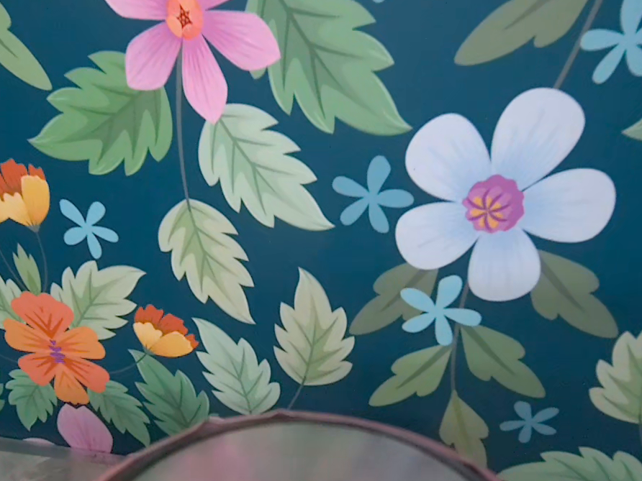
the spot at pixel (221, 11) distance from the spot at pixel (619, 59) (cm): 14.6
the spot at pixel (550, 413) distance from the spot at pixel (96, 360) (cm): 26.8
the spot at pixel (360, 414) distance from the spot at pixel (394, 235) (cm): 11.1
the spot at pixel (619, 59) depth (from camera) (cm): 18.9
farthest of the spot at pixel (394, 235) and the spot at pixel (96, 360): spot at pixel (96, 360)
depth of the spot at pixel (221, 11) (cm): 19.8
